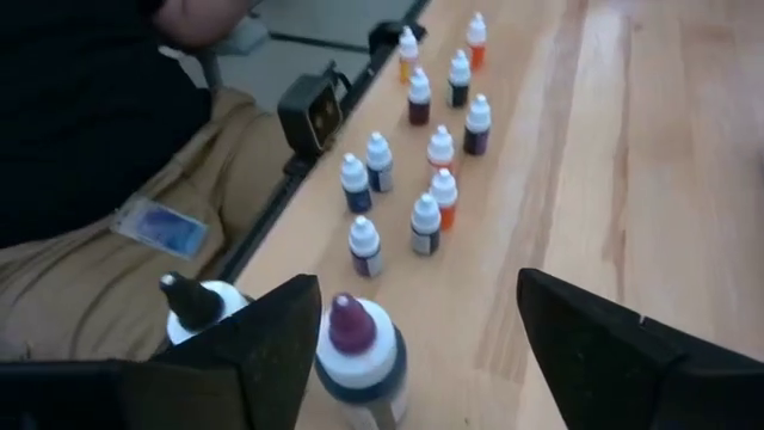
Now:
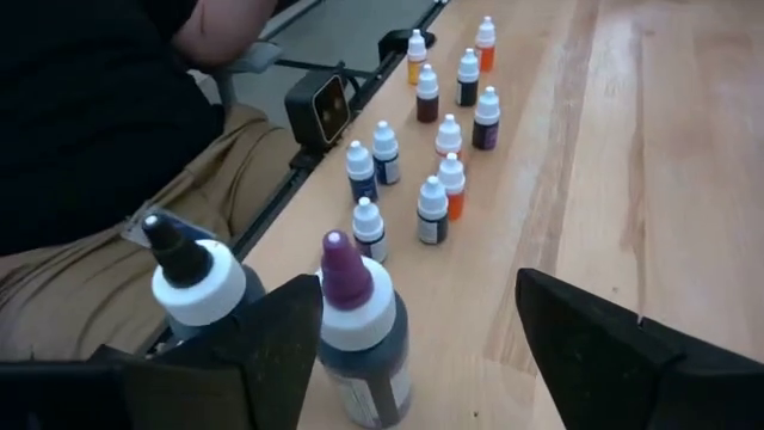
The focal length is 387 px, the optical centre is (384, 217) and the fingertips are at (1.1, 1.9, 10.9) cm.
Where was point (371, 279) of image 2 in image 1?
[374, 327]
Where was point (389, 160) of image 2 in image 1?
[383, 170]
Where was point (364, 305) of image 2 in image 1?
[368, 352]
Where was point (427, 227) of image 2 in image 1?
[421, 239]
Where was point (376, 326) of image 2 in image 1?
[379, 369]
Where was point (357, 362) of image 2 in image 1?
[361, 395]
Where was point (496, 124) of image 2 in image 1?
[486, 132]
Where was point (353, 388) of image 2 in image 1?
[358, 416]
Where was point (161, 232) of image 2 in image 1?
[176, 289]
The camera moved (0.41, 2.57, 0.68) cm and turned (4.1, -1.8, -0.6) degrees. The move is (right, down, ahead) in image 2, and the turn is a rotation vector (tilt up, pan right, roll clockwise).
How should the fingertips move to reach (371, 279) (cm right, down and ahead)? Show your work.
Same point in image 1: (374, 327)
Lens distortion: small
Without the rotation = (374, 327) rotated by (-4.1, 1.8, 0.6) degrees = (385, 358)
Shift in y = 358 − 279 = 79 px
Pixels from centre = 358 − 217 = 141 px
Depth = (focal length × move down − pixels from centre × move ahead) ÷ shift = (387 × 2.57 − 141 × 0.68) ÷ 79 = (994.59 − 95.88) ÷ 79 = 898.71 ÷ 79 = 11.4 cm
Right of the camera = (x − centre x) × depth ÷ focal length = (371 − 384) × 11.4 ÷ 387 = -0.4 cm
Down from the camera = (y − centre y) × depth ÷ focal length = (279 − 217) × 11.4 ÷ 387 = 1.8 cm
Offset = (right, down, depth) − fingertips = (-0.4, 1.8, 11.4) − (1.1, 1.9, 10.9) = (-1.5, -0.1, 0.5) cm
If I closed now, would that point be between the fingertips? yes
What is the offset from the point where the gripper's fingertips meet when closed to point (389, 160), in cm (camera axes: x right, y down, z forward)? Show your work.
Same point in image 1: (383, 170)
Lens distortion: small
Without the rotation = (383, 170) rotated by (-4.1, 1.8, 0.6) degrees = (395, 198)
Shift in y = 198 − 160 = 38 px
Pixels from centre = 198 − 217 = -19 px
Depth = (focal length × move down − pixels from centre × move ahead) ÷ shift = (387 × 2.57 − (-19) × 0.68) ÷ 38 = (994.59 − (-12.92)) ÷ 38 = 1007.51 ÷ 38 = 26.5 cm
Right of the camera = (x − centre x) × depth ÷ focal length = (389 − 384) × 26.5 ÷ 387 = 0.3 cm
Down from the camera = (y − centre y) × depth ÷ focal length = (160 − 217) × 26.5 ÷ 387 = -3.9 cm
Offset = (right, down, depth) − fingertips = (0.3, -3.9, 26.5) − (1.1, 1.9, 10.9) = (-0.8, -5.8, 15.6) cm
If I closed now, would that point be between the fingertips? no
